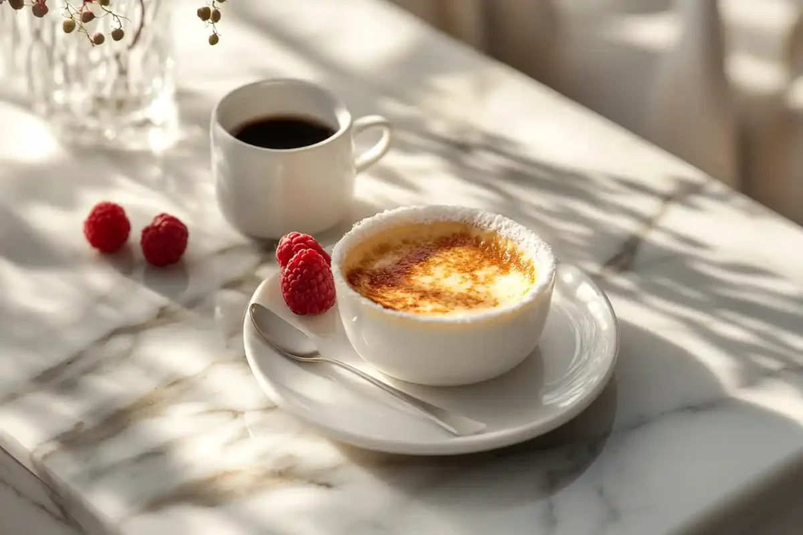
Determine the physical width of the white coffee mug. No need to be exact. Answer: 9 cm.
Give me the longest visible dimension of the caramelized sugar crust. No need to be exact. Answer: 8 cm.
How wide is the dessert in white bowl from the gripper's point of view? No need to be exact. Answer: 9 cm.
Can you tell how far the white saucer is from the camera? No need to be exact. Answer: 69 cm.
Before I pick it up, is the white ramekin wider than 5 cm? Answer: Yep.
